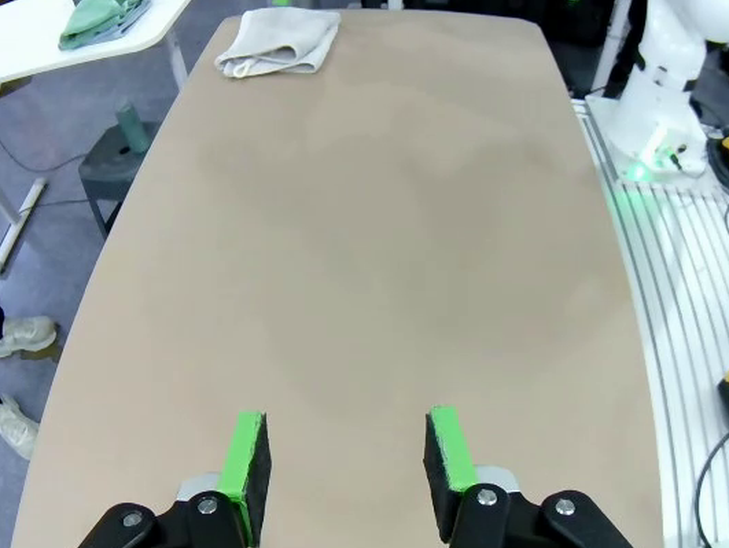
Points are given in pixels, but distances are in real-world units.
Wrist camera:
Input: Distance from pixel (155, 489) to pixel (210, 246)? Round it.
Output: approx. 10 inches
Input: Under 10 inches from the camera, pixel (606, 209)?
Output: no
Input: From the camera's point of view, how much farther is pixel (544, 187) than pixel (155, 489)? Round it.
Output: approx. 8 inches
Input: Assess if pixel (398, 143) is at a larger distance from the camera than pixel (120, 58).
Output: no
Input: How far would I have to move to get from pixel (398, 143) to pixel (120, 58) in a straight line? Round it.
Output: approx. 105 inches
